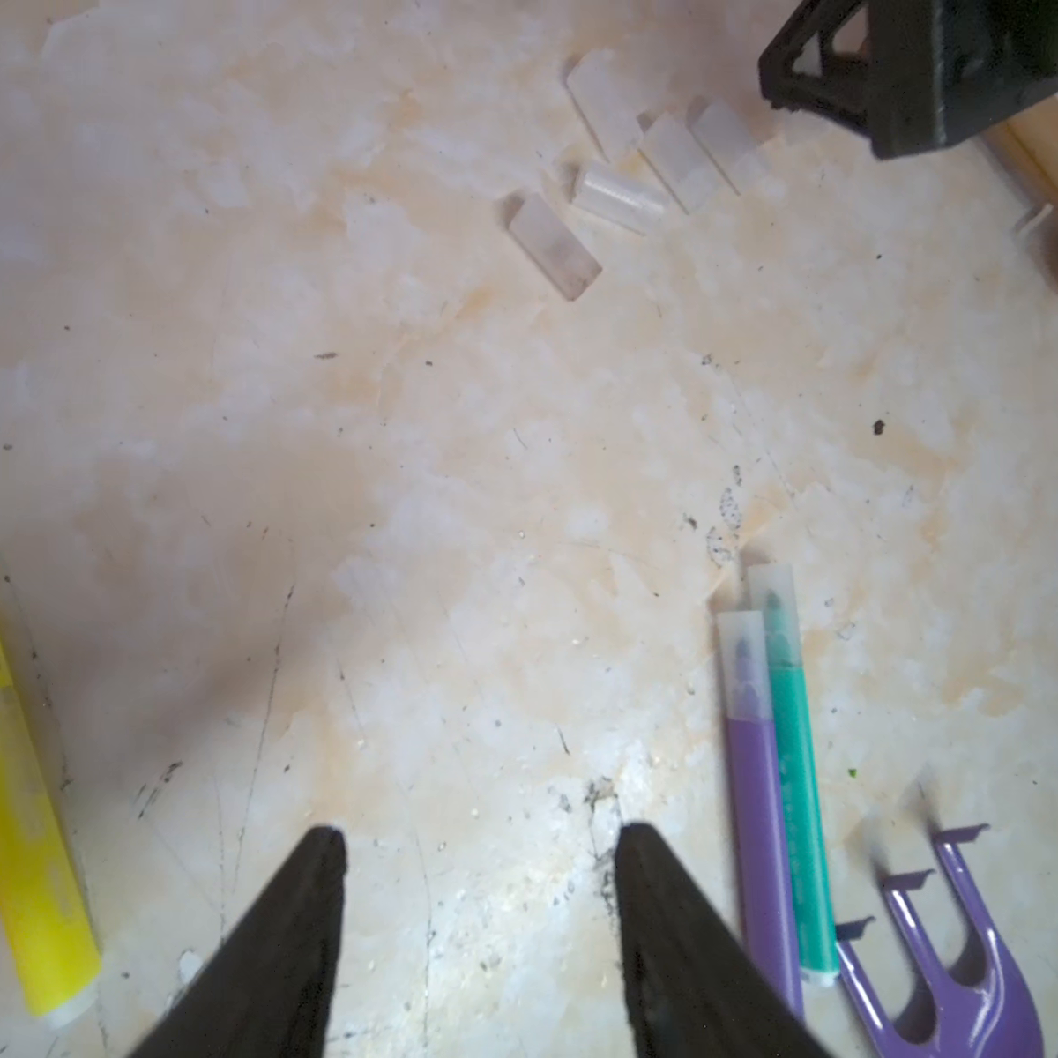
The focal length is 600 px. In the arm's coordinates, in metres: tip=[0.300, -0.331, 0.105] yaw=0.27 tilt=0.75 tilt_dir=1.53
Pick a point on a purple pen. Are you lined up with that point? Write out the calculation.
Purple pen: pixel (758, 807)
Spot straight below the gripper: (394, 773)
Gap right in the picture: about 0.123 m
Gap up in the picture: about -0.014 m
Picture right, in the arm's axes = (cos(yaw), sin(yaw)) = (cos(0.27), sin(0.27)) = (0.964, 0.267)
Picture up, in the arm's axes = (-sin(yaw), cos(yaw)) = (-0.267, 0.964)
Move = gap right * picture right + gap up * picture up = 0.123 * (0.964, 0.267) + (-0.014) * (-0.267, 0.964) = (0.122, 0.019) m
Goal = tip + move = (0.300, -0.331) + (0.122, 0.019) = (0.422, -0.312) m
Distance to move = sqrt(0.122^2 + 0.019^2) = 0.123 m
Lined up (within 0.02 m)? 0.123 >= 0.02, so no
